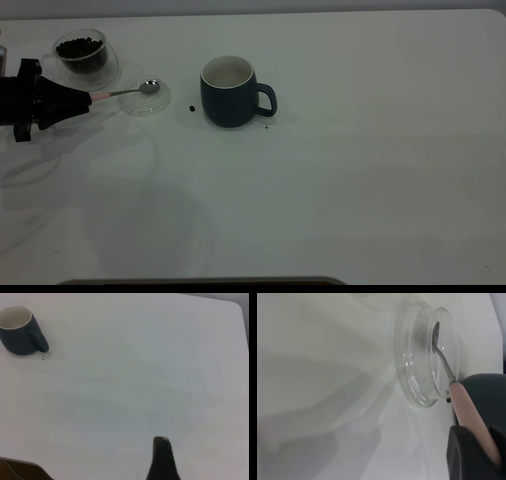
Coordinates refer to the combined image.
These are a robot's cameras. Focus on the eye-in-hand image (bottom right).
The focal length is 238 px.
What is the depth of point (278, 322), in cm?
10.0
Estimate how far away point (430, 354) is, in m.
0.244
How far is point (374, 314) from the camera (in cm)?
15.9
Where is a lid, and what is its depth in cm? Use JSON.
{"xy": [424, 358], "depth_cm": 23.0}
